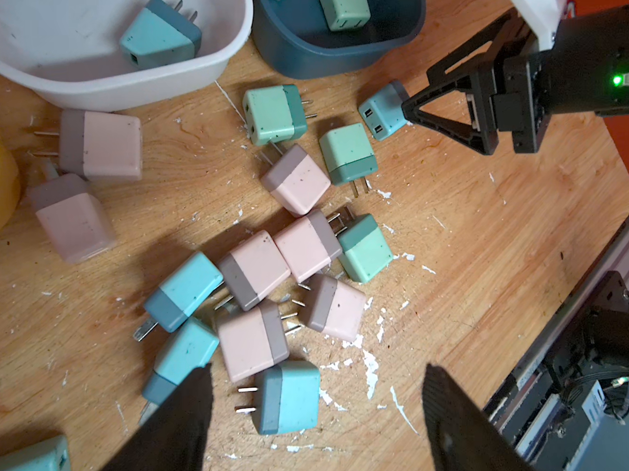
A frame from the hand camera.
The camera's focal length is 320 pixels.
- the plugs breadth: 0.045 meters.
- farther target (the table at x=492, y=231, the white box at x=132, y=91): The table.
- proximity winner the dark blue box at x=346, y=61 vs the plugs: The plugs.
